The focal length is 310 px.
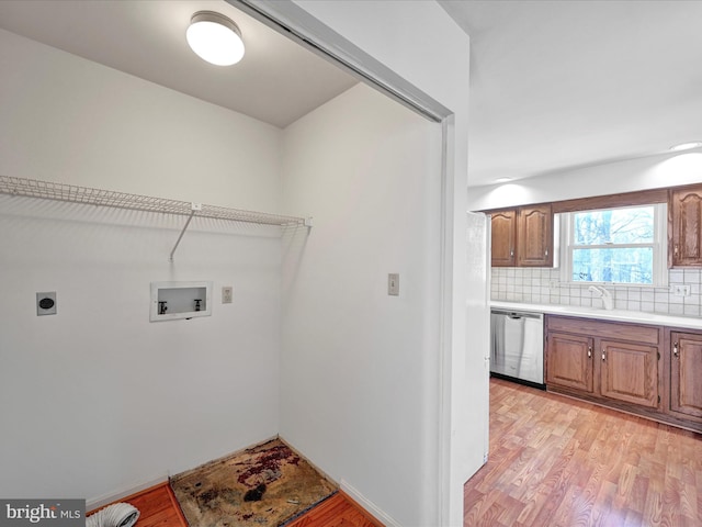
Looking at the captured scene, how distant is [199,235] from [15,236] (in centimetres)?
81

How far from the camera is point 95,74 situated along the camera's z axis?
1652mm

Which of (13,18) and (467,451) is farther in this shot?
(467,451)

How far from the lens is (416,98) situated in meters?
1.21

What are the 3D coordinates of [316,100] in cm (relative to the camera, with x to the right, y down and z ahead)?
(-22, -105, 200)

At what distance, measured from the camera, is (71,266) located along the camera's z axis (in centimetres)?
160

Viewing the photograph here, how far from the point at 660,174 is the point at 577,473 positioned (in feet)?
8.98

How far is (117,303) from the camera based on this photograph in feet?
5.65

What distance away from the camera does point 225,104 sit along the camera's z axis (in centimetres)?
207

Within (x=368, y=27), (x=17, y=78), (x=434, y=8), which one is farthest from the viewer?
(x=17, y=78)

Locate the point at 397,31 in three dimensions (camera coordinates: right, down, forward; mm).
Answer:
(161, -799, 1067)

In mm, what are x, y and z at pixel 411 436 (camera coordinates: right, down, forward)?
(290, 823, 1477)

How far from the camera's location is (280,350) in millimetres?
2375

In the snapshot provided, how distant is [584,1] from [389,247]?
49.9 inches

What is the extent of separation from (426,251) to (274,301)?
1361mm

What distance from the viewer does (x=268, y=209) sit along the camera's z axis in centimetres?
233

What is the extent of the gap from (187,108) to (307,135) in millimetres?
770

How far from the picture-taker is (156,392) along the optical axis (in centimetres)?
184

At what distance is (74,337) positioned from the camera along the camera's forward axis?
1.59m

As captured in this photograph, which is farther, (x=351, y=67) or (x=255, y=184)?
(x=255, y=184)

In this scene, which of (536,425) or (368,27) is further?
(536,425)

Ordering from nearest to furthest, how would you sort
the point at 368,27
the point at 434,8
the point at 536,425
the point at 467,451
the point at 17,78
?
1. the point at 368,27
2. the point at 434,8
3. the point at 17,78
4. the point at 467,451
5. the point at 536,425

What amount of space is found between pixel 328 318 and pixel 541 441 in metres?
1.95
